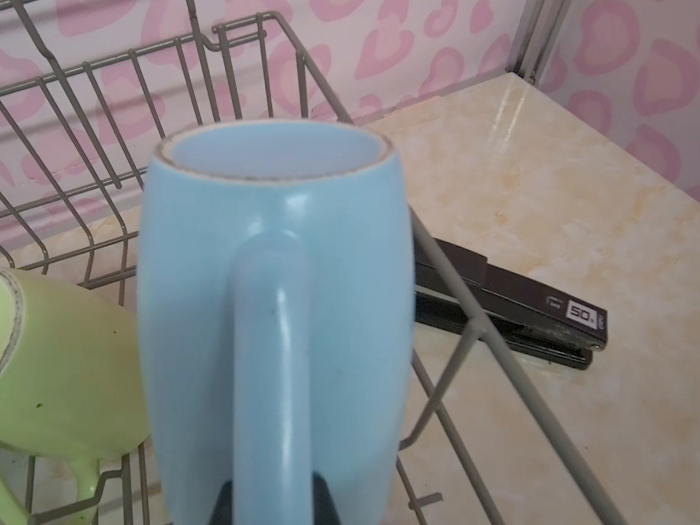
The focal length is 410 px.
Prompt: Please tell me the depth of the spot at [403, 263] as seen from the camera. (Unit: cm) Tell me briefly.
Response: 9.5 cm from the camera.

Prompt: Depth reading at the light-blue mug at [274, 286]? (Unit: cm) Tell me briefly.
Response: Close to 6.7 cm.

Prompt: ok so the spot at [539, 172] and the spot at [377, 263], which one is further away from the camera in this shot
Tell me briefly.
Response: Probably the spot at [539, 172].

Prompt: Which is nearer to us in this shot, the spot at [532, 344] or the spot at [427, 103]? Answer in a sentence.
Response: That would be the spot at [532, 344].

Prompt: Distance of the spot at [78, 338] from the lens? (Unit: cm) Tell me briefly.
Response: About 16.4 cm from the camera.

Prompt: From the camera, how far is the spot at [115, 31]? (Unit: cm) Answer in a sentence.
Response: It's about 31.5 cm away.

